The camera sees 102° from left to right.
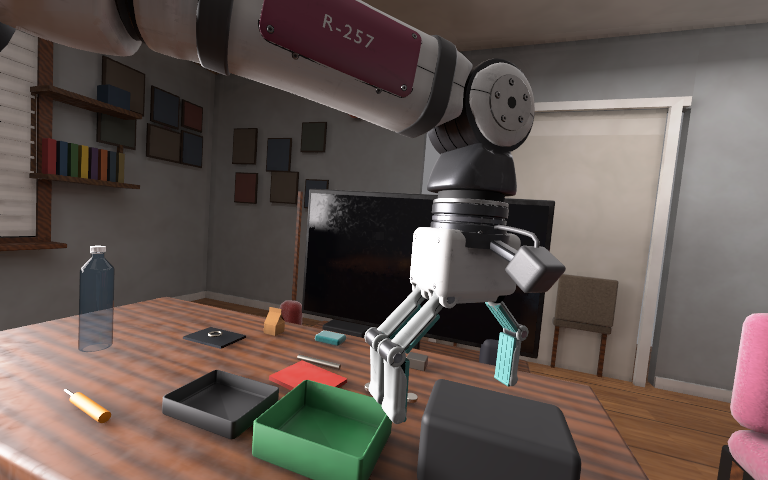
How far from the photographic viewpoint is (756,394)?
1198 millimetres

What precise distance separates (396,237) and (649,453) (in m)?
1.875

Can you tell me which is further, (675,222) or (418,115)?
(675,222)

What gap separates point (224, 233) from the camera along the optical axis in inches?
157.51

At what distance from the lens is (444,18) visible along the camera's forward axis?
253.8 cm

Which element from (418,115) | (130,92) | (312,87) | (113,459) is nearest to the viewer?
(312,87)

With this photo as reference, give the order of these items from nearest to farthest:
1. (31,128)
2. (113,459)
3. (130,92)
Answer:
(113,459) < (31,128) < (130,92)

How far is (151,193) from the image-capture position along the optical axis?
336.4 cm

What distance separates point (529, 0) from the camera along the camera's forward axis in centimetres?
226.7

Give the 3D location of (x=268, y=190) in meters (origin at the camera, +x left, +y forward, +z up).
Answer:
(1.382, 3.762, 0.592)

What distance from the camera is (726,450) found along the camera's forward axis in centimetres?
132.9

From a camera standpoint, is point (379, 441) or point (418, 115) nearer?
point (418, 115)

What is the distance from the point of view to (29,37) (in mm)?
2363

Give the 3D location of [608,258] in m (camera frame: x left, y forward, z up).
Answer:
(-1.905, 2.668, -0.157)

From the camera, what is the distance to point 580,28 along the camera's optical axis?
2529 mm

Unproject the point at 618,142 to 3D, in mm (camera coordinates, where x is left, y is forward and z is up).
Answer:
(-1952, 2617, 812)

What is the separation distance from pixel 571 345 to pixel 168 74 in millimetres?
4884

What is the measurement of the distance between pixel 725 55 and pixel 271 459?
12.376 feet

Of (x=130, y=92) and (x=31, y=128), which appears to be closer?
(x=31, y=128)

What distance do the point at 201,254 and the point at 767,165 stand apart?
549.2 cm

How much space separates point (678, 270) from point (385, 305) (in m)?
2.447

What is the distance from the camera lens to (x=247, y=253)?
3.894m

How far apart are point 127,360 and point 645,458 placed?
8.066 ft
